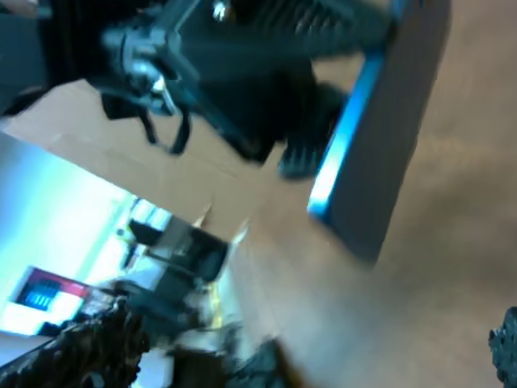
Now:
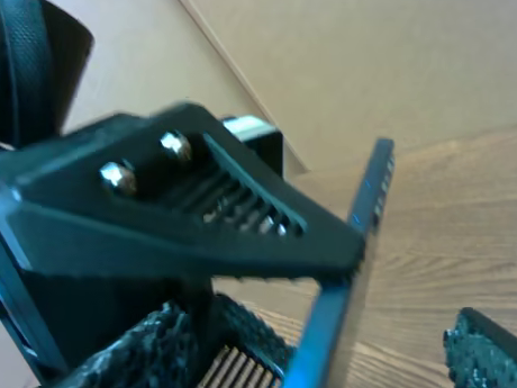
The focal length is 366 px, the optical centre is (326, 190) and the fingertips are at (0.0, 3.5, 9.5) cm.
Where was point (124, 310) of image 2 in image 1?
[262, 99]
